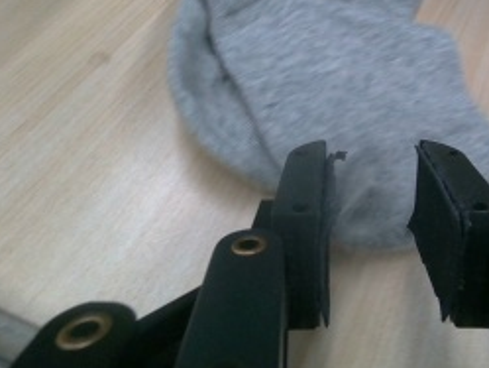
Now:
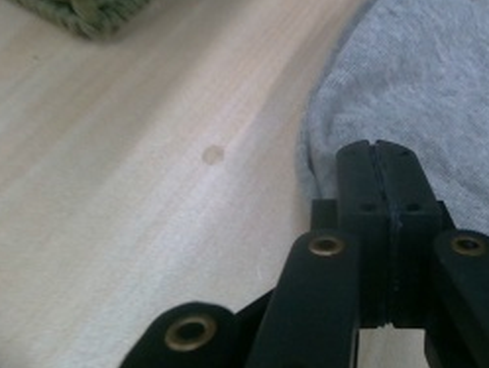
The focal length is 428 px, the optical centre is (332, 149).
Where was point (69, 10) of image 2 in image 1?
out of view
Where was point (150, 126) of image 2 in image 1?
[37, 34]
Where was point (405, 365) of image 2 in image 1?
hidden
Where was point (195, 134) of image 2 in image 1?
[82, 41]
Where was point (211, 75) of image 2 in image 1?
out of view
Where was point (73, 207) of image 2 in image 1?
out of view
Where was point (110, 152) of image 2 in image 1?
out of view
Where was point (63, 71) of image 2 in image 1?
out of view
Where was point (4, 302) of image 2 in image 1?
out of view
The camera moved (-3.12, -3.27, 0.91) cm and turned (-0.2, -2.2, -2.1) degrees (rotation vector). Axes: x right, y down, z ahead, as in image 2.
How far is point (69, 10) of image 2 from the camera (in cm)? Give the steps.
In image 1: out of view, so can't triangulate
Depth by eye ≈ 12.6 cm
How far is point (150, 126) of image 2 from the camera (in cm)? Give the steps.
In image 1: (37, 34)
Lens distortion: small
With the camera's turn undone = (37, 34) rotated by (0.2, 2.2, 2.1) degrees = (65, 25)
Parallax in y = 25 - 126 = -101 px
Pixels from centre = 25 - 149 = -124 px
Depth = (focal length × move down - pixels from centre × move ahead) / parallax = (428 × (-3.27) - (-124) × 0.91) / (-101) = (-1399.56 - (-112.84)) / (-101) = -1286.72 / (-101) = 12.7 cm
